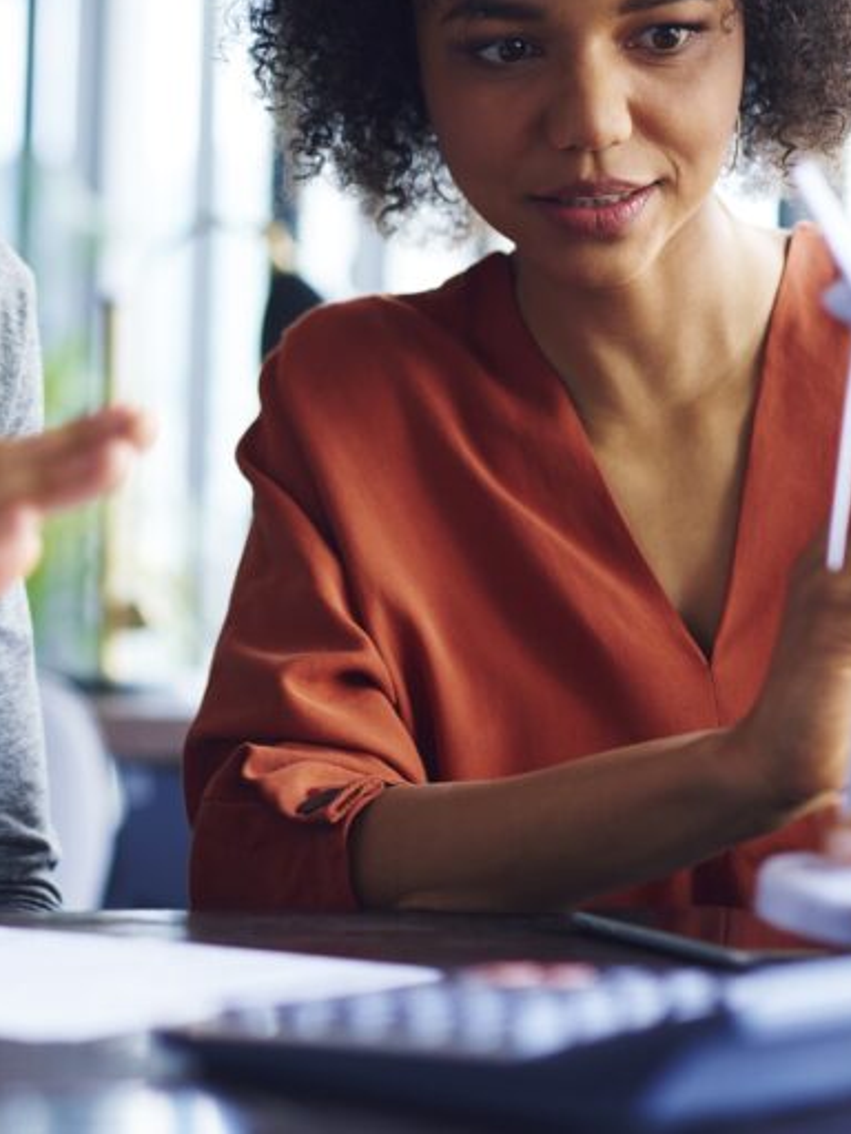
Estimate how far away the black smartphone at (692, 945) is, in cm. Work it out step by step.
Edges: (564, 918), (810, 960)
Real size across the line of sight ≈ 10.7 cm
Apparent size = √((810 - 564)² + (960 - 918)²) = 250 px
Focal length ≈ 2210 px
Distance = focal length · real size / apparent size = 2210 · 10.7 / 250 = 94.6 cm
